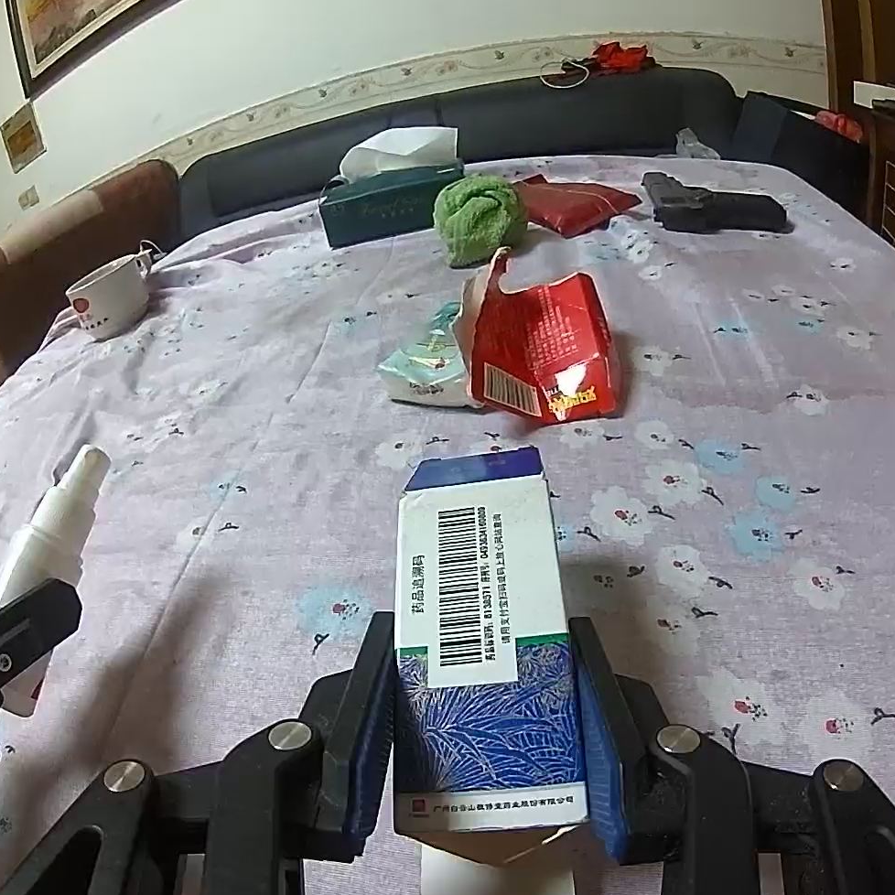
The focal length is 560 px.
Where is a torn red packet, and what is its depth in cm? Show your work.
Pixel: (544, 351)
Opposite edges: (460, 318), (618, 363)
Apparent size = sqrt((618 - 460)^2 + (363 - 318)^2) = 164 px
True size: about 7.1 cm
Distance = focal length * true size / apparent size = 560 * 7.1 / 164 = 24.2 cm
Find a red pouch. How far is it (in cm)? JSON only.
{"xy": [576, 205], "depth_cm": 43.4}
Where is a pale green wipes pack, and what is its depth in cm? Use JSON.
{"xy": [429, 365], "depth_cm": 25.5}
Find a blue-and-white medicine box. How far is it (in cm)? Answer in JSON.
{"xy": [484, 621], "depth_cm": 10.7}
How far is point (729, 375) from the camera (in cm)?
24.5
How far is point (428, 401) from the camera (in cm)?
25.8
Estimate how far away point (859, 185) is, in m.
0.94
